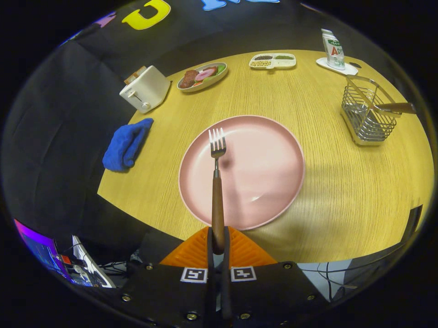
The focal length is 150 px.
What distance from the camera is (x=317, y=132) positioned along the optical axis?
0.221 metres

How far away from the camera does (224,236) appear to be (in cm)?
12.2

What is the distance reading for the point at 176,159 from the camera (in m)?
0.338

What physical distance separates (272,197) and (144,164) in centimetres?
35.0

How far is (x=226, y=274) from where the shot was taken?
2.48 inches

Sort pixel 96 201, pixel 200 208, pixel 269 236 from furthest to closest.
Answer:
pixel 96 201 > pixel 200 208 > pixel 269 236

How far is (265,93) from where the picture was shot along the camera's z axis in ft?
1.062

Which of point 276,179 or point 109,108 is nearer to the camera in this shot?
point 276,179

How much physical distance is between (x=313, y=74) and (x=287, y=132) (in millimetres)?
300

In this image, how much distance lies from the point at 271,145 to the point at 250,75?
0.329 metres

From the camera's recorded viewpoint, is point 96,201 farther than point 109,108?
No

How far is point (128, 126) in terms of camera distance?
41.6cm

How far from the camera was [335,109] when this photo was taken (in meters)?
0.220

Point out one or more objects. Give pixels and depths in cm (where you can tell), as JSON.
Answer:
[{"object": "divided tray", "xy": [272, 60]}, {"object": "fork", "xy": [217, 182], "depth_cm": 17.7}, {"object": "coaster", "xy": [347, 70]}, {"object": "blue cloth", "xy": [126, 143], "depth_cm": 39.2}, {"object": "pink plate", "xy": [261, 173], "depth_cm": 22.9}, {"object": "wire cutlery holder", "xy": [365, 116]}]

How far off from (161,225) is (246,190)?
197 millimetres

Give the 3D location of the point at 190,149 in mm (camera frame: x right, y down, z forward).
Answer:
(-56, -31, 288)

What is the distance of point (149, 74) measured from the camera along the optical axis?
1.469 feet

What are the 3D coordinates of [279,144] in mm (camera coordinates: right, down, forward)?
(100, -38, 234)
